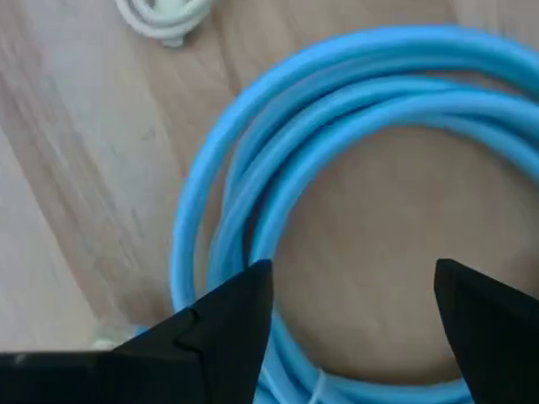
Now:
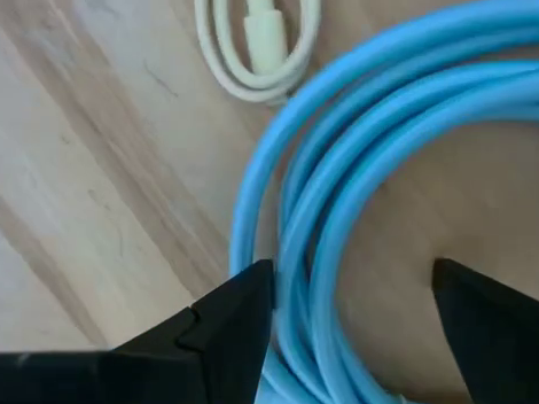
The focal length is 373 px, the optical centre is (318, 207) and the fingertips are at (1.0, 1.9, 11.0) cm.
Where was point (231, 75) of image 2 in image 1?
[135, 10]
